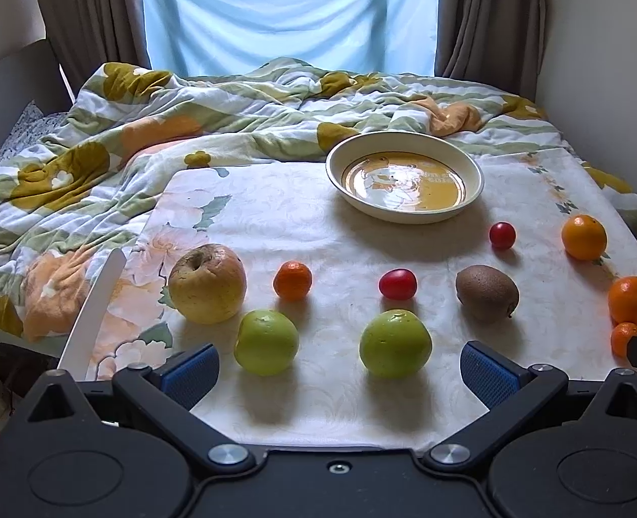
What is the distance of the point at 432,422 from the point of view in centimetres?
25.5

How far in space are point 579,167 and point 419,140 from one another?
27.5cm

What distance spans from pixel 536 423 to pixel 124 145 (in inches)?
42.51

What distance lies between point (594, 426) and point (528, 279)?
1.097 ft

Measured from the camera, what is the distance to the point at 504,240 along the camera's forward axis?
37.2 centimetres

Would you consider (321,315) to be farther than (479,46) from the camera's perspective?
No

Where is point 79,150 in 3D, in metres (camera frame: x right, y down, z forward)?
(-0.675, -0.301, 0.872)

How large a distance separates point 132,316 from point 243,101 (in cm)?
84.4

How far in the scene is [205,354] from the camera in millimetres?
134

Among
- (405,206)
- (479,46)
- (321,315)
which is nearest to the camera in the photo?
(321,315)

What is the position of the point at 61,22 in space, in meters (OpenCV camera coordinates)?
(-1.121, -1.004, 1.092)

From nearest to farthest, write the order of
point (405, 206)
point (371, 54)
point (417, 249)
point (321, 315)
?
point (321, 315), point (417, 249), point (405, 206), point (371, 54)

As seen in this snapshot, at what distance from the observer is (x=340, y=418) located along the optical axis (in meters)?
0.264

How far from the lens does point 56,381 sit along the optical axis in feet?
0.255

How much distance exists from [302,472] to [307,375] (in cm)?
24.1

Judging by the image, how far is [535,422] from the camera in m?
0.070

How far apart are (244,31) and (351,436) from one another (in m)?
1.638

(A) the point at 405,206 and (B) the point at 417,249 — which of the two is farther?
(A) the point at 405,206

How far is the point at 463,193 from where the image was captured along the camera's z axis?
0.441m

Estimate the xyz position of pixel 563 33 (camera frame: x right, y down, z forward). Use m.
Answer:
(0.882, -0.835, 0.976)

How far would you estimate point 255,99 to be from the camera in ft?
3.373

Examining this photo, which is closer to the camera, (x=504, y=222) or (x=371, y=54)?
(x=504, y=222)

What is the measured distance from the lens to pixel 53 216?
768 millimetres
